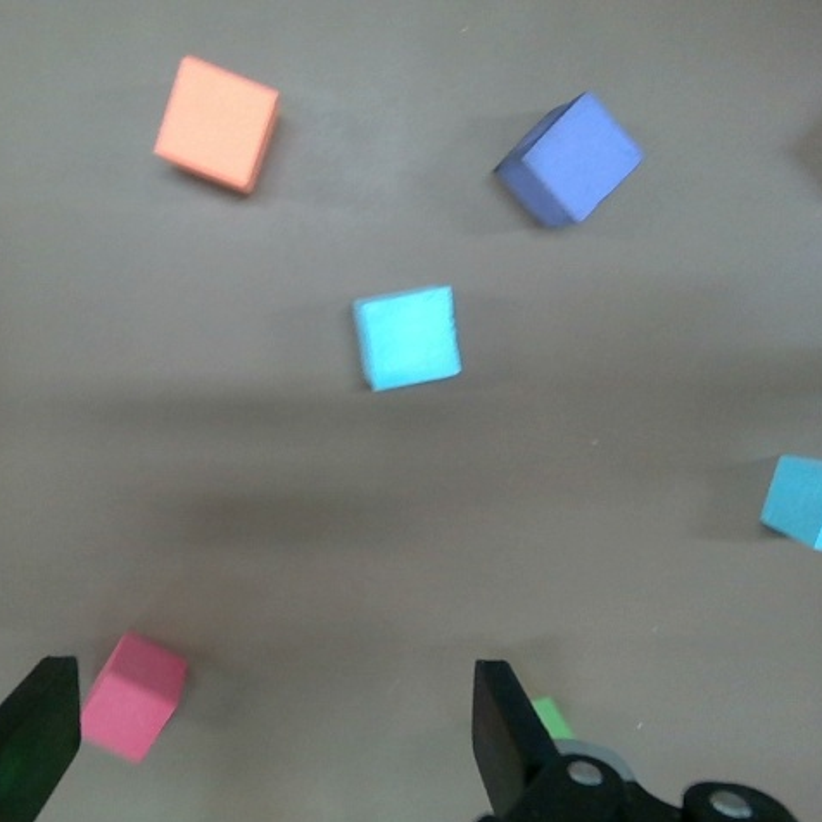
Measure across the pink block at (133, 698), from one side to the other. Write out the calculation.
Physical size ≈ 6.2 cm
Edges: (97, 679), (168, 717)
Apparent size = sqrt((168 - 97)^2 + (717 - 679)^2) = 81 px
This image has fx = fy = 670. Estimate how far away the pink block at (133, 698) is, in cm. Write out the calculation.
Distance from the camera = focal length * physical size / apparent size = 670 * 6.2 / 81 = 51.3 cm
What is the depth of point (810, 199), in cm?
50.5
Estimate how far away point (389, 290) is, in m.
0.503
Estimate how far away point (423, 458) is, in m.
0.535
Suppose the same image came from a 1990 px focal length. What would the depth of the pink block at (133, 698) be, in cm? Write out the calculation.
Distance from the camera = focal length * physical size / apparent size = 1990 * 6.2 / 81 = 152.3 cm
